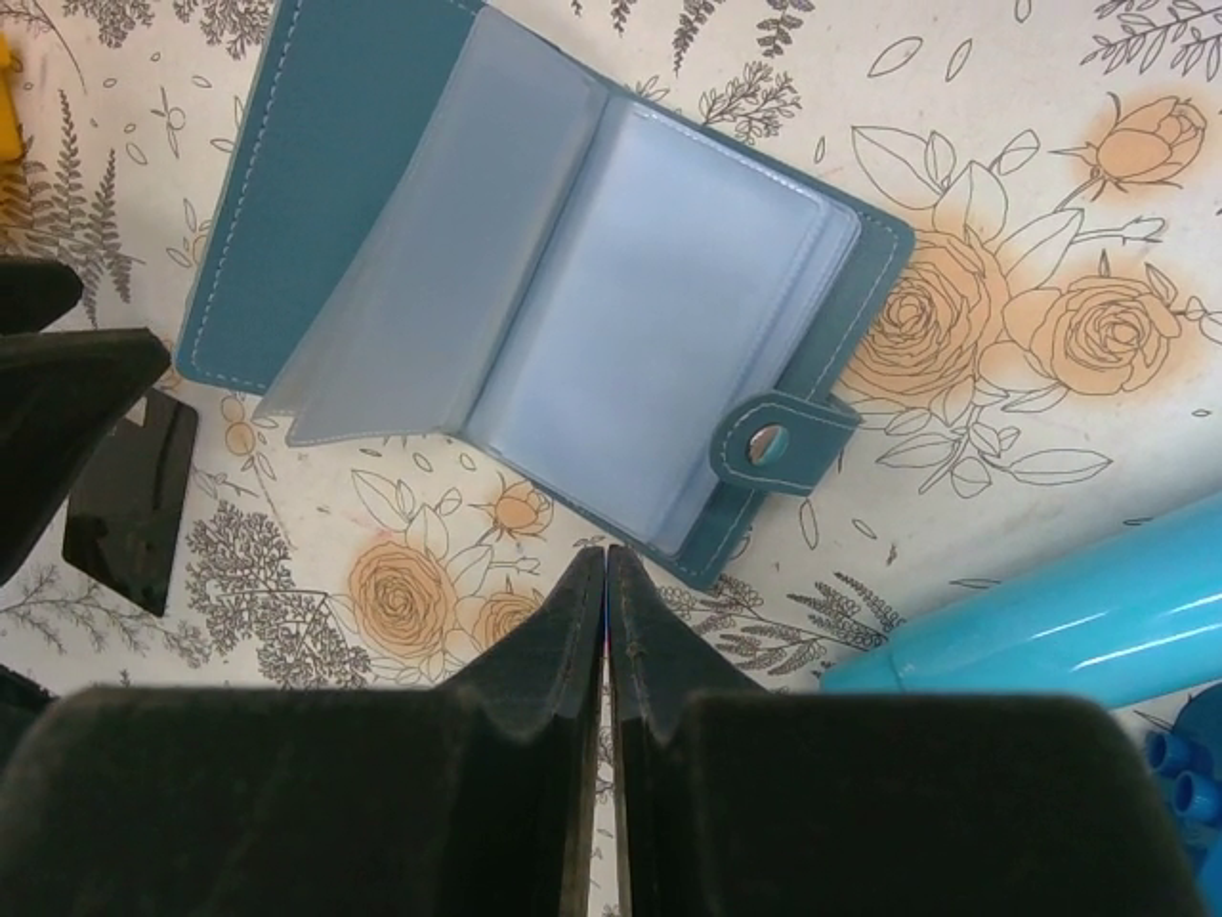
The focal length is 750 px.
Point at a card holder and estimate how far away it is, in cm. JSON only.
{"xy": [592, 291], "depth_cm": 19.0}
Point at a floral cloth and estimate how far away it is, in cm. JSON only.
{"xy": [1033, 377], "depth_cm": 17.0}
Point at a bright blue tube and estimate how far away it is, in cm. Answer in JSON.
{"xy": [1114, 625], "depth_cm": 14.7}
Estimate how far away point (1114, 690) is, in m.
0.149
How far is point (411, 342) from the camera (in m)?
0.189
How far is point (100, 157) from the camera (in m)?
0.247
